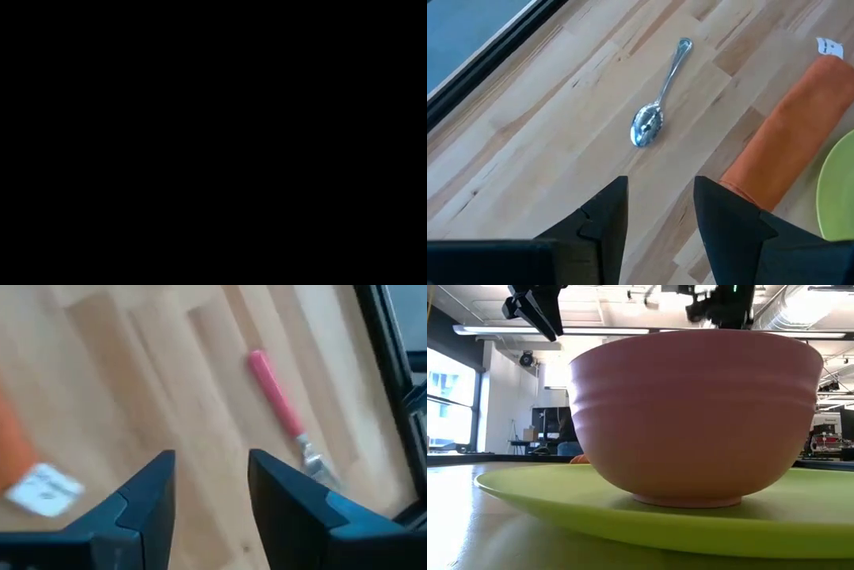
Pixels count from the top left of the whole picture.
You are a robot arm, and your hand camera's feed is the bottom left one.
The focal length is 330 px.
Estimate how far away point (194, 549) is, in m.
0.328
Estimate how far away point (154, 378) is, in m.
0.294
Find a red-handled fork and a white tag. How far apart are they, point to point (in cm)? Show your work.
Red-handled fork: pixel (280, 405), depth ≈ 33.8 cm
White tag: pixel (43, 489), depth ≈ 26.1 cm
Gap across the image ≈ 22.2 cm
Depth gap = 33.8 − 26.1 = 7.7 cm
Straight-line distance = √(gap across the image² + depth gap²) = √(22.2² + 7.7²) = 23.5 cm
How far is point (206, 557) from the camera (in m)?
0.333
